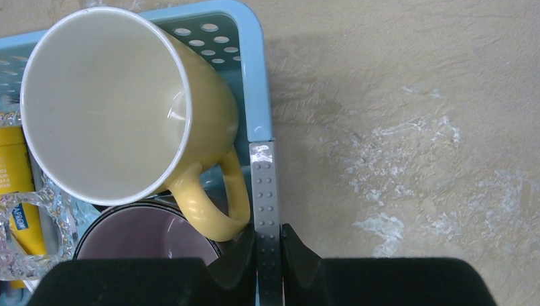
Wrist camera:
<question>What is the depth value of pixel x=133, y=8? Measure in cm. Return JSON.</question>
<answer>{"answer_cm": 23.2}</answer>
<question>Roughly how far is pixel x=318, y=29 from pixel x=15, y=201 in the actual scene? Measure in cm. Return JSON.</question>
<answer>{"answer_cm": 26.2}</answer>
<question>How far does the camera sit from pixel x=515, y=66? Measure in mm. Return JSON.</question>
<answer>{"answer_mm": 177}</answer>
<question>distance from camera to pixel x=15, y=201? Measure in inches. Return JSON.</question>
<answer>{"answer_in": 8.8}</answer>
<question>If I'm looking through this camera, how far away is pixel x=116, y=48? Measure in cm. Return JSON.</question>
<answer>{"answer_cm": 13.9}</answer>
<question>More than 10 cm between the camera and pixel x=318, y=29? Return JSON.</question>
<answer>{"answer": true}</answer>
